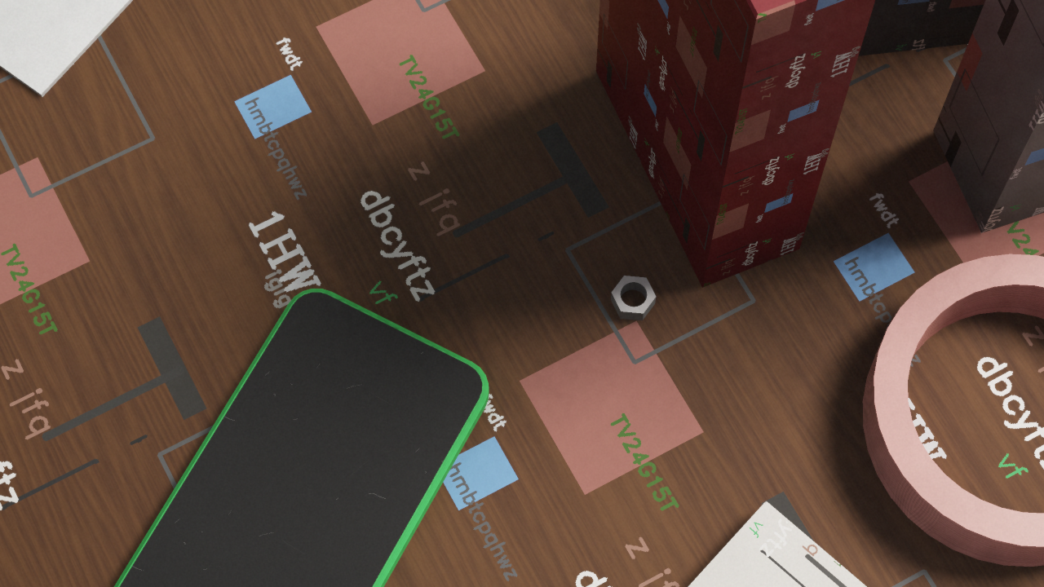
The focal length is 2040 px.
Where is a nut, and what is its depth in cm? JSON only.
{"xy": [633, 285], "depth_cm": 67.7}
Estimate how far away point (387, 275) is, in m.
0.68
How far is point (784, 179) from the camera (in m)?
0.62
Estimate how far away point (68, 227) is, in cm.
69.0
